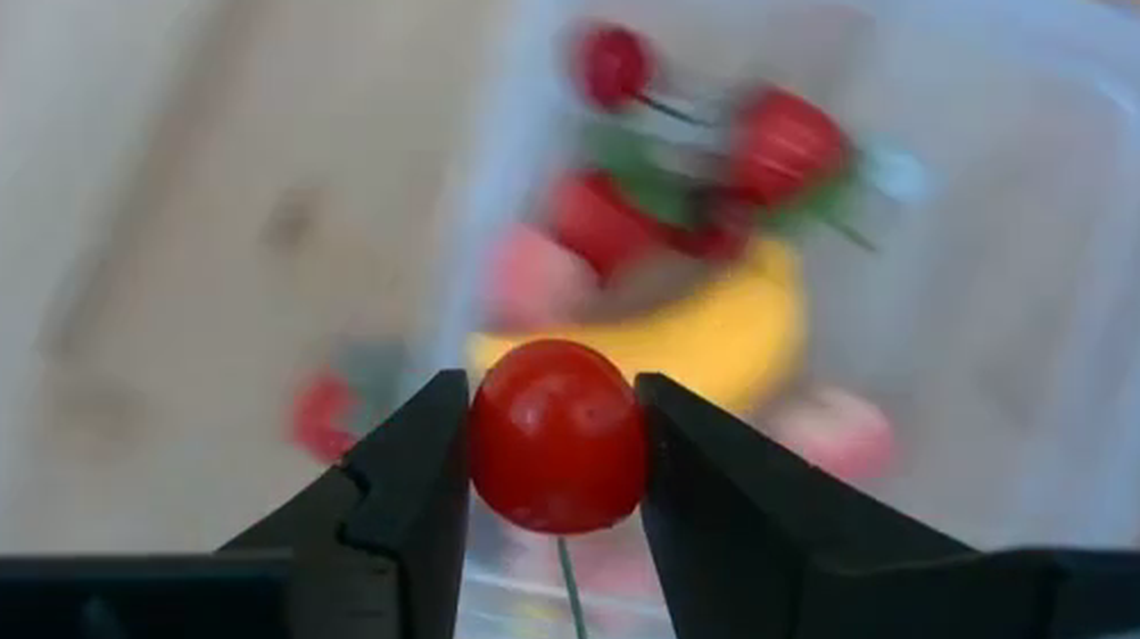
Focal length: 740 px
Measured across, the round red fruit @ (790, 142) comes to 29 millimetres.
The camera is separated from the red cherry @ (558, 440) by 90 millimetres.
